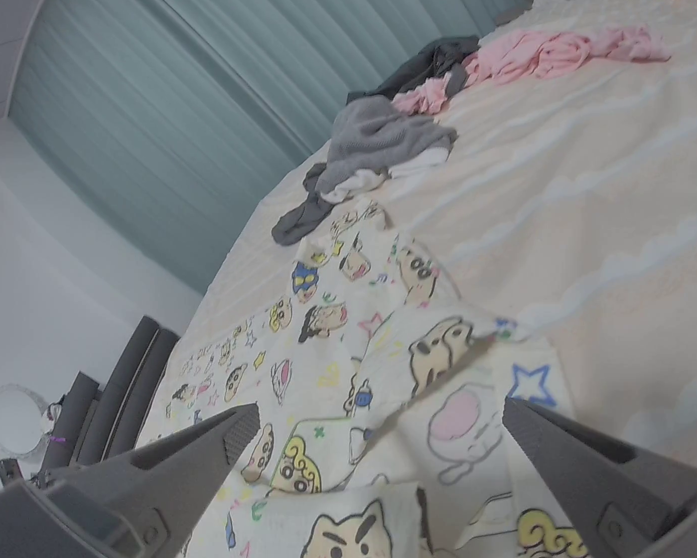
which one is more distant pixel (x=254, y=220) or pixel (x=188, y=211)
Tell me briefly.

Between pixel (x=254, y=220) and pixel (x=188, y=211), the greater distance from the camera belongs to pixel (x=188, y=211).

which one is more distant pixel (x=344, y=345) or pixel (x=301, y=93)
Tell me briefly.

Between pixel (x=344, y=345) and pixel (x=301, y=93), the greater distance from the camera belongs to pixel (x=301, y=93).

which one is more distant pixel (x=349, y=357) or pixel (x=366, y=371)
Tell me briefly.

Between pixel (x=349, y=357) and pixel (x=366, y=371), the greater distance from the camera belongs to pixel (x=349, y=357).

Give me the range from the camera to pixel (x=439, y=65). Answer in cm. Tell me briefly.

In camera coordinates, pixel (x=439, y=65) has a depth of 42.5 cm.

